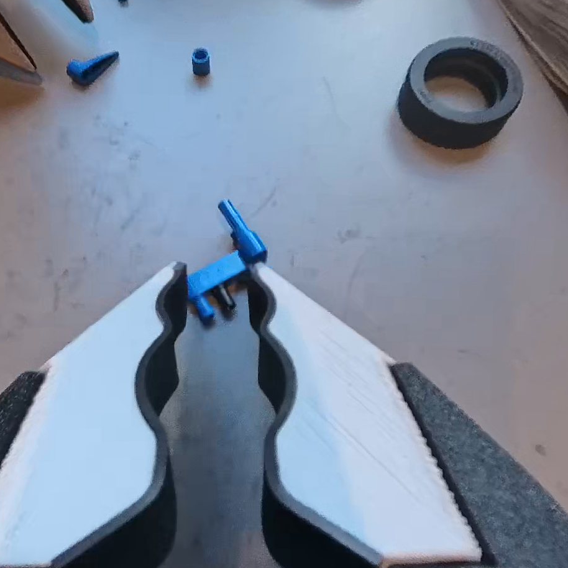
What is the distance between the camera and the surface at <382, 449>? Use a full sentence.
The distance between the lens and the surface at <382, 449> is 80 mm.

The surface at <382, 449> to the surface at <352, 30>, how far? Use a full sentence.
The surface at <382, 449> and the surface at <352, 30> are 202 mm apart.

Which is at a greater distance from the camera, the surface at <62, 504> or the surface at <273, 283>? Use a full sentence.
Of the surface at <62, 504> and the surface at <273, 283>, the more distant from the viewpoint is the surface at <273, 283>.

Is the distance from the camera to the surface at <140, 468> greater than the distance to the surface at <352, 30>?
no

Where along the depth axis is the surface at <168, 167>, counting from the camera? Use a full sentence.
The distance between the lens and the surface at <168, 167> is 195 mm.

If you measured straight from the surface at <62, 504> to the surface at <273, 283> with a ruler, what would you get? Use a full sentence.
A straight line from the surface at <62, 504> to the surface at <273, 283> would be 74 mm long.

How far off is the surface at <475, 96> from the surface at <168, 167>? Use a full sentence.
In the real scene, the surface at <168, 167> and the surface at <475, 96> are separated by 128 mm, point to point.

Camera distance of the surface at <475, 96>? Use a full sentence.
The camera sees the surface at <475, 96> at a depth of 221 mm.

